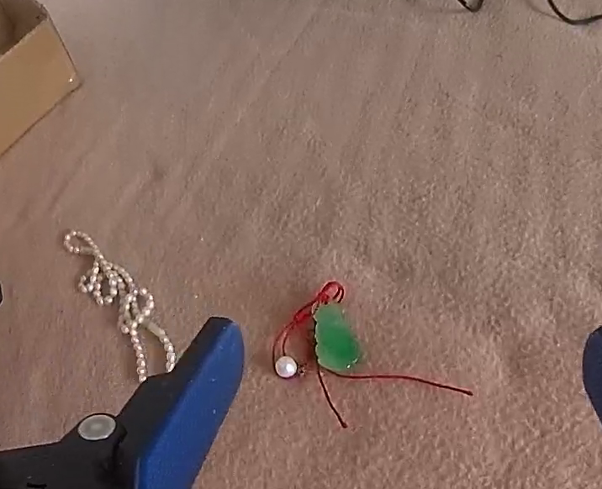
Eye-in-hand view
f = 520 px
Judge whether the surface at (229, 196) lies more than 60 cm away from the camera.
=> No
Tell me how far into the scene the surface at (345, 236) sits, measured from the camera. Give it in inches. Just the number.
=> 9.3
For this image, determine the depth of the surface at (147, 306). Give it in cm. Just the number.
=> 23.5
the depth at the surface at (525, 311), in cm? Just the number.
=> 19.7
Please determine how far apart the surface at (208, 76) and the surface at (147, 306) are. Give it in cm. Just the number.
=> 16.7
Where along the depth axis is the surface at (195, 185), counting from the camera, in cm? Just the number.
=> 27.6
